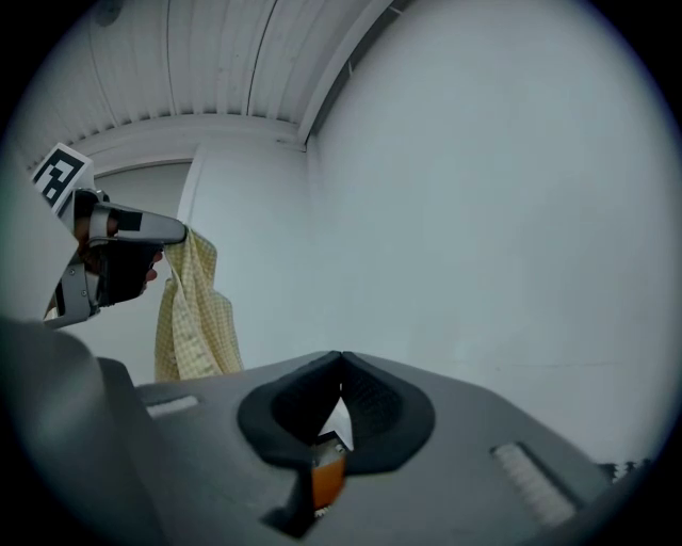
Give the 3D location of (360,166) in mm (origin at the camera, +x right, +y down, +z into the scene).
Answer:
(103, -564, 767)

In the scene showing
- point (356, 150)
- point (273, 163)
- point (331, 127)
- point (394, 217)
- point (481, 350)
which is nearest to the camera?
point (481, 350)

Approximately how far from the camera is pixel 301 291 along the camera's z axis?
110.3 cm

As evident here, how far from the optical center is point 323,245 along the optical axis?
1.125 metres

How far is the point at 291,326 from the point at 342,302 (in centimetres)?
39.5

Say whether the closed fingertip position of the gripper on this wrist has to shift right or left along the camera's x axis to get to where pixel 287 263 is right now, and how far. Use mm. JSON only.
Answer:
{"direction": "left", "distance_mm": 372}

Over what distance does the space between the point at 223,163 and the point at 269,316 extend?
1.275 meters

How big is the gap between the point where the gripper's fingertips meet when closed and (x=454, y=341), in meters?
0.476

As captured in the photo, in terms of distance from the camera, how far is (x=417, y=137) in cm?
45.9

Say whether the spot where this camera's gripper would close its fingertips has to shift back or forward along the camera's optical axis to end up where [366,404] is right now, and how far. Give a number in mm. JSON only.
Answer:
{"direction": "back", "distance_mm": 31}

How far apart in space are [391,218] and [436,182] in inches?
8.65

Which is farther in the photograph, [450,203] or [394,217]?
[394,217]

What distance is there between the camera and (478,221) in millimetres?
336

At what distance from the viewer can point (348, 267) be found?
34.73 inches

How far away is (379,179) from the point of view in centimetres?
65.6

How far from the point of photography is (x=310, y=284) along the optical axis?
114.2 cm

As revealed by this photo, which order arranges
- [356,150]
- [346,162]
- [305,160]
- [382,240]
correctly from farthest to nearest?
[305,160]
[346,162]
[356,150]
[382,240]

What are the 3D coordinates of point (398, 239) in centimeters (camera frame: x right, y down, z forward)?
(21.7, -12.8, 59.3)

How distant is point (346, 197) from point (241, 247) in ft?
2.482

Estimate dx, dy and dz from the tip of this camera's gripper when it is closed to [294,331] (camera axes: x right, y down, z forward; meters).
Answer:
(-0.307, 0.338, 0.922)

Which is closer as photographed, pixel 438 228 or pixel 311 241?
pixel 438 228

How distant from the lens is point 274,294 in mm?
1018

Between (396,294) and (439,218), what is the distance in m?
0.316

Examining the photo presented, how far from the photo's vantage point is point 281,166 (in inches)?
48.42

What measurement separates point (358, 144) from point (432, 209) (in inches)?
25.19

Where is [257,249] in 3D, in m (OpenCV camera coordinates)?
(-0.573, -0.163, 1.025)

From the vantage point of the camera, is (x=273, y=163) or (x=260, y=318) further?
(x=273, y=163)
